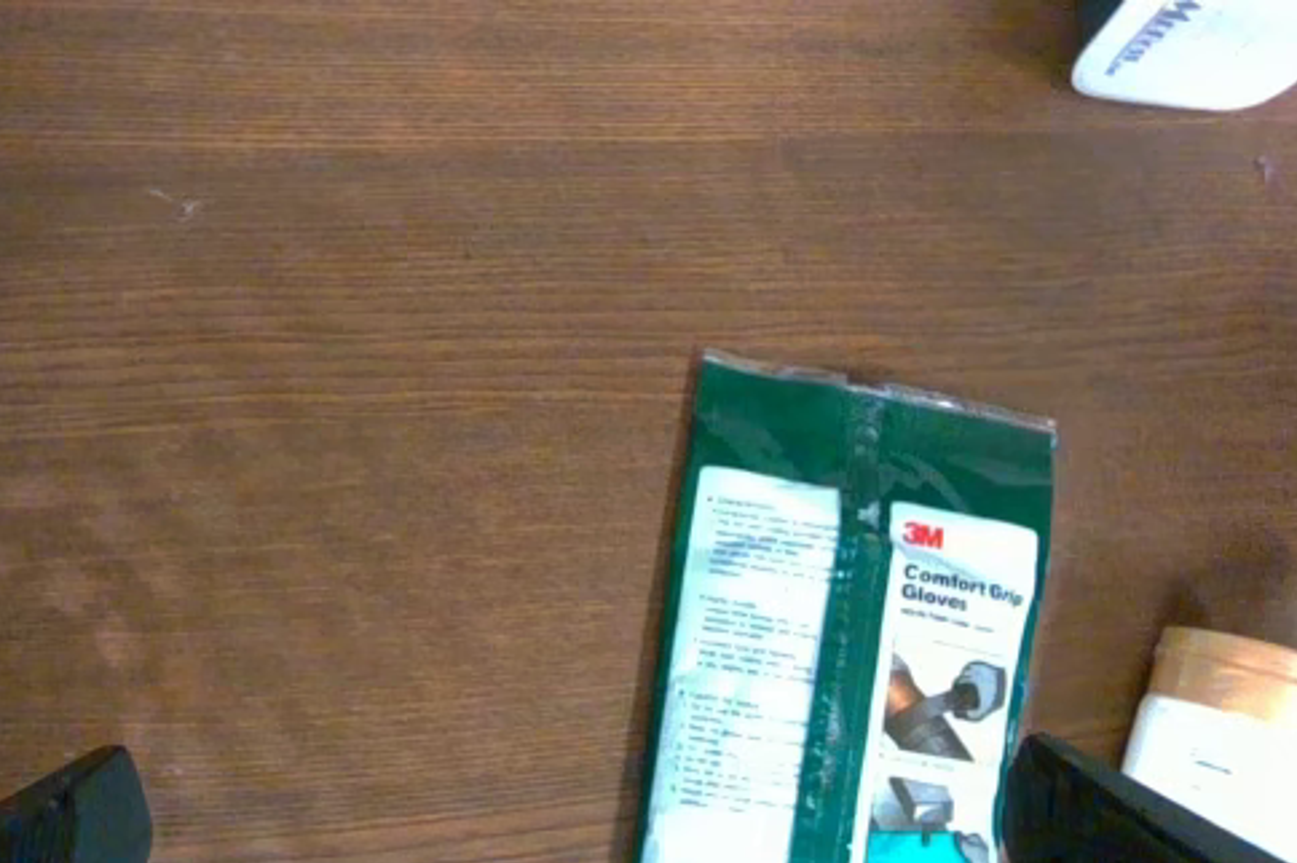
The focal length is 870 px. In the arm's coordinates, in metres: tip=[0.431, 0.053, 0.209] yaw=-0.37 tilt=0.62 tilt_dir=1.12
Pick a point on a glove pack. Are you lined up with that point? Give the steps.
Glove pack: at (848, 700)
Going straight down, the gripper lands at: (541, 678)
Error right in the picture: about 0.106 m
Error up in the picture: about -0.006 m
Picture right, in the arm's axes = (cos(yaw), sin(yaw)) = (cos(-0.37), sin(-0.37)) = (0.932, -0.362)
Picture up, in the arm's axes = (-sin(yaw), cos(yaw)) = (0.362, 0.932)
Move = error right * picture right + error up * picture up = 0.106 * (0.932, -0.362) + (-0.006) * (0.362, 0.932) = (0.097, -0.044) m
Target = tip + move = (0.431, 0.053) + (0.097, -0.044) = (0.528, 0.009) m
Length of the move = sqrt(0.097^2 + (-0.044)^2) = 0.107 m
Lined up (within 0.02 m)? 0.107 >= 0.02, so no
